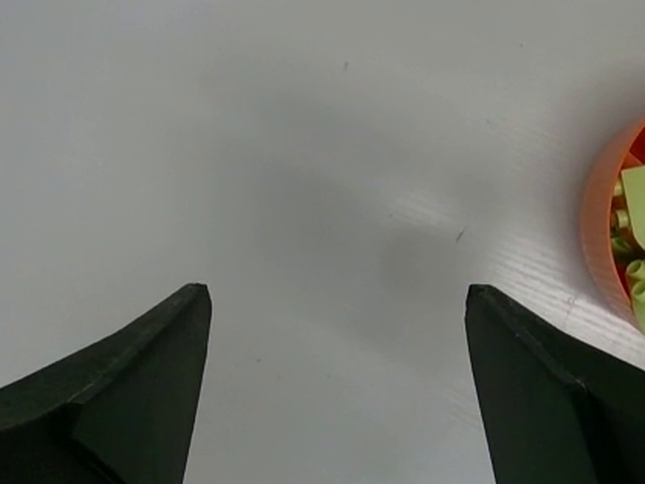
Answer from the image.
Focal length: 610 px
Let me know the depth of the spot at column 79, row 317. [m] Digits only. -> 0.44
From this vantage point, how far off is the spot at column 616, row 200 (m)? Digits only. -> 0.29
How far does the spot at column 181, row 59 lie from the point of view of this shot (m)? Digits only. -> 0.42
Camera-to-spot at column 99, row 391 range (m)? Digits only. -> 0.08
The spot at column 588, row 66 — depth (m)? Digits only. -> 0.36
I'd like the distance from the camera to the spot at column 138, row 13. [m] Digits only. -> 0.43
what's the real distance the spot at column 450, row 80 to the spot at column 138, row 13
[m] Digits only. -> 0.23
